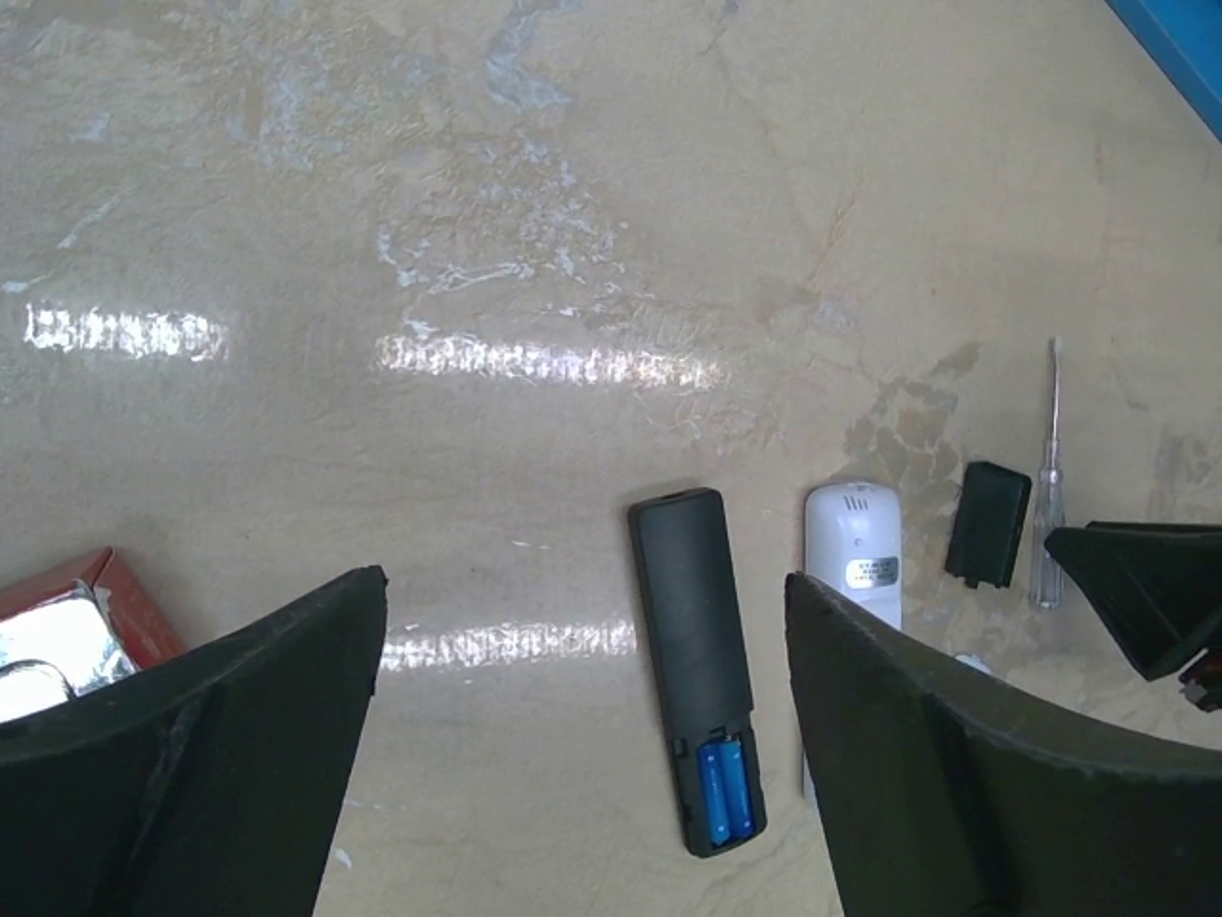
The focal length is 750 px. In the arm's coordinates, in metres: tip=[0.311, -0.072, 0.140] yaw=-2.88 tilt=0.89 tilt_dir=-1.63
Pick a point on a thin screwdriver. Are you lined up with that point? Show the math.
Thin screwdriver: pixel (1051, 511)
Spot straight below the gripper: (468, 528)
Offset right in the picture ≈ 0.299 m
Offset up in the picture ≈ -0.001 m
Picture right, in the arm's axes = (cos(yaw), sin(yaw)) = (cos(-2.88), sin(-2.88)) = (-0.966, -0.259)
Picture up, in the arm's axes = (-sin(yaw), cos(yaw)) = (0.259, -0.966)
Move = offset right × picture right + offset up × picture up = 0.299 × (-0.966, -0.259) + (-0.001) × (0.259, -0.966) = (-0.289, -0.076) m
Target = tip + move = (0.311, -0.072) + (-0.289, -0.076) = (0.022, -0.148) m
Length of the move = √((-0.289)² + (-0.076)²) = 0.299 m
Lined up (within 0.02 m)? 0.299 ≥ 0.02, so no
